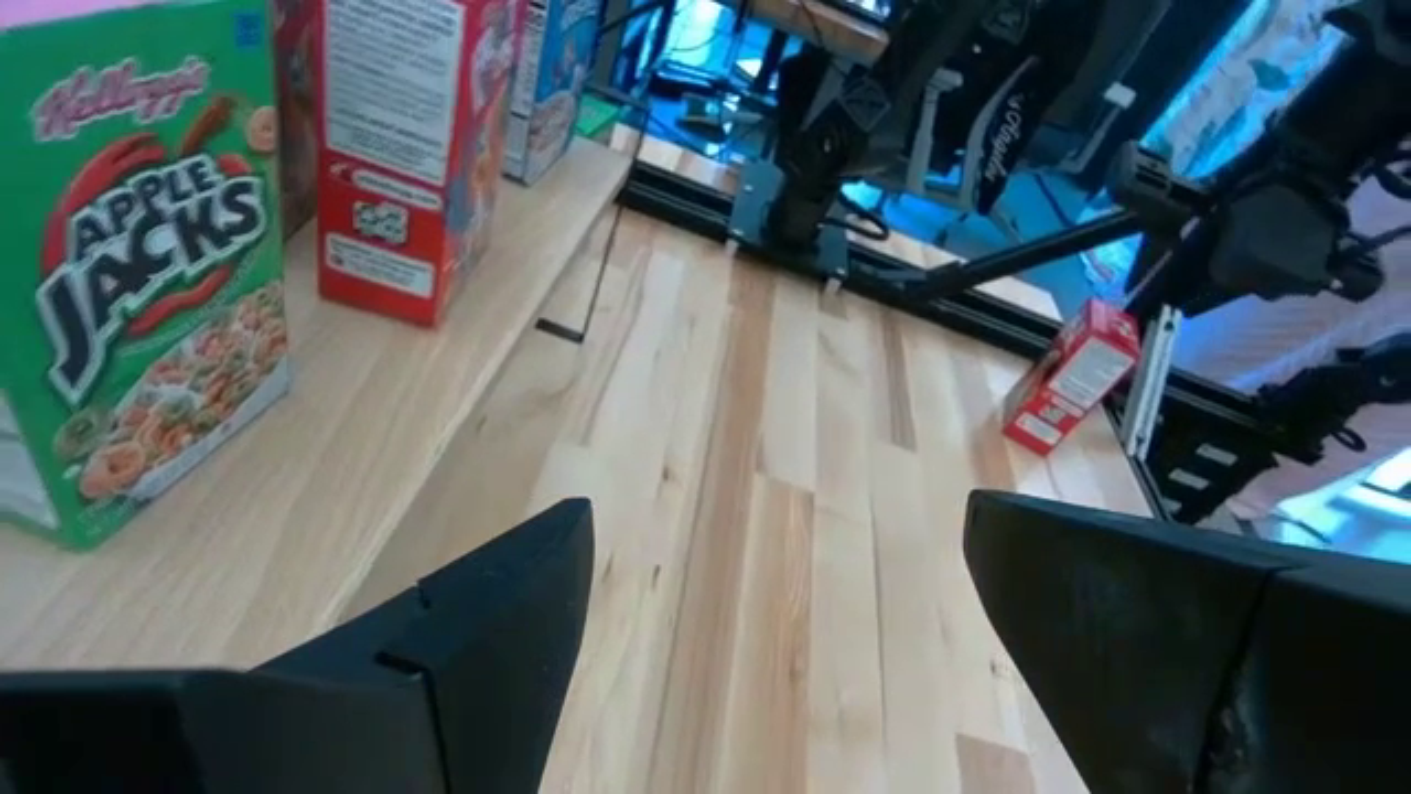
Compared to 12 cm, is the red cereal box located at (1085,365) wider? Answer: No
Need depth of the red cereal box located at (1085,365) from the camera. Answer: The red cereal box located at (1085,365) sits about 55 cm away.
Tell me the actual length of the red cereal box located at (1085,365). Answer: About 13 cm, I think.
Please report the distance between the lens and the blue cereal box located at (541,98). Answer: Roughly 34 cm from the viewpoint.
